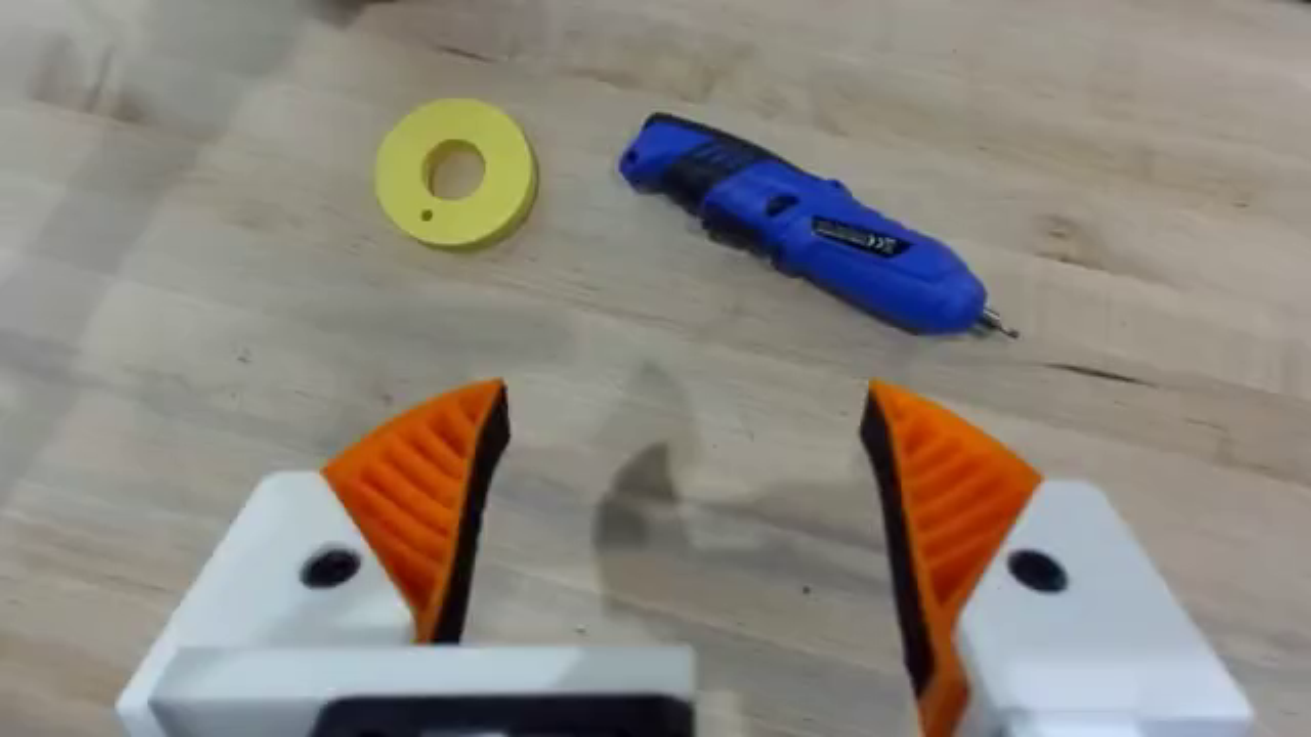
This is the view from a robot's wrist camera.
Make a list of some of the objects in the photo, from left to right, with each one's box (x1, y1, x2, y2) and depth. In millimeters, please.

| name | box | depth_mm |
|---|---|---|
| yellow ring | [375, 98, 537, 250] | 422 |
| blue electric screwdriver | [619, 113, 1018, 338] | 395 |

